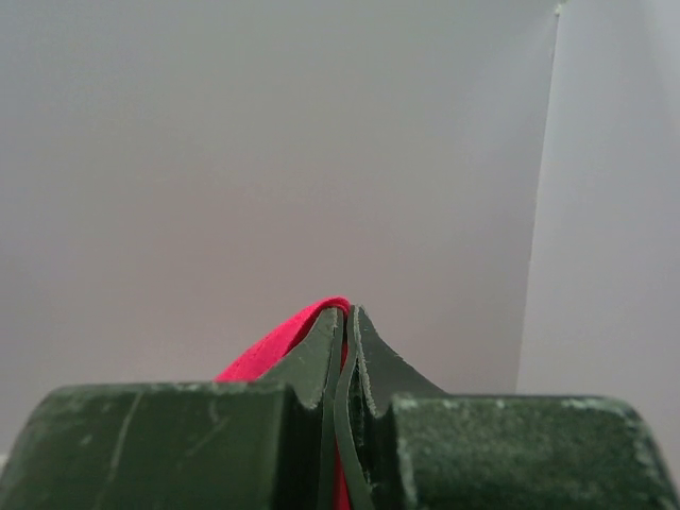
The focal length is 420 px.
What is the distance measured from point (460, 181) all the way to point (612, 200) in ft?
0.755

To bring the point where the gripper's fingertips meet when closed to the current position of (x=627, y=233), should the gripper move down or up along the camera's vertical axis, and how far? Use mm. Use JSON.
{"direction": "up", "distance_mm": 53}

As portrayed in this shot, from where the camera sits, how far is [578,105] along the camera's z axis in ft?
1.919

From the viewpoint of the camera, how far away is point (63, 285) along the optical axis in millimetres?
750

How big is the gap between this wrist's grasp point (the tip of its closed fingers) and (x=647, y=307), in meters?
0.487

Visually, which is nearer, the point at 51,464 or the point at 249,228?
the point at 51,464

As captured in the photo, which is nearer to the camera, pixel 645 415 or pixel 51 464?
pixel 51 464

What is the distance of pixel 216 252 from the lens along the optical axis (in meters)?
0.734

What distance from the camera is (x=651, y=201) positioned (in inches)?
18.52

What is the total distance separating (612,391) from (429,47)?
548 millimetres

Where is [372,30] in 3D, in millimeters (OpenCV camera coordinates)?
(35, -343, 616)

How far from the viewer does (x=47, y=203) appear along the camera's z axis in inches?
27.59

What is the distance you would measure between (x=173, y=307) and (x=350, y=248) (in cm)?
34.4

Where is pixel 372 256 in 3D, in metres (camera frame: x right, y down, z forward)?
(0.042, -0.009, 0.738)

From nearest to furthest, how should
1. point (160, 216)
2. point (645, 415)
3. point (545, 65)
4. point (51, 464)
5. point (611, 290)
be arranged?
point (51, 464) < point (645, 415) < point (611, 290) < point (545, 65) < point (160, 216)

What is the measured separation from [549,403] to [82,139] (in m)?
0.801

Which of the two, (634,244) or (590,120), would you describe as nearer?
(634,244)

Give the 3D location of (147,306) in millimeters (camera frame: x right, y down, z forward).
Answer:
(-371, 83, 766)

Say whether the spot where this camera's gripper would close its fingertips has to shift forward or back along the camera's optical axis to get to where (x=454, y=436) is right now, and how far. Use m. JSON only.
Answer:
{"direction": "back", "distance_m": 0.119}

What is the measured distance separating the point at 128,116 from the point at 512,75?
0.605m

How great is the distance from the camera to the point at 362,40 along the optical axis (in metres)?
0.621

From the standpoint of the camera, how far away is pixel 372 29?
61.6cm

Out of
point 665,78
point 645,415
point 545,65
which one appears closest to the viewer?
point 665,78

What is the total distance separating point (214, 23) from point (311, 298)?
0.463m

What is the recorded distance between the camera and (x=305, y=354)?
0.095 m

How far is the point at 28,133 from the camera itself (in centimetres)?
66.1

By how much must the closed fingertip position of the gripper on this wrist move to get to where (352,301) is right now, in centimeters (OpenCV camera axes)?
(0.8, 5.5, 61.7)
